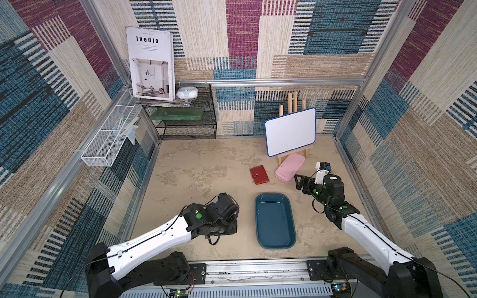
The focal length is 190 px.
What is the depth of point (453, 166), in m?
0.587
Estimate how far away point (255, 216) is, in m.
0.859
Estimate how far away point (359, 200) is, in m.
0.952
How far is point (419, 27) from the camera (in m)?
0.689
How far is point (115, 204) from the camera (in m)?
0.853
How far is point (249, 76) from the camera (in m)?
0.960
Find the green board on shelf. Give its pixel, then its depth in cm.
(159, 113), 101.8 cm
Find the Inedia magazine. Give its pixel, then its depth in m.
(153, 76), 0.810 m
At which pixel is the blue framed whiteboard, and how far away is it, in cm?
(294, 131), 95.4 cm
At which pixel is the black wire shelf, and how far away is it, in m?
(204, 129), 1.216 m
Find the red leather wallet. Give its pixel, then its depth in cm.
(260, 175), 103.1 cm
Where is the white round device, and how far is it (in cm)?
(183, 93), 87.5 cm
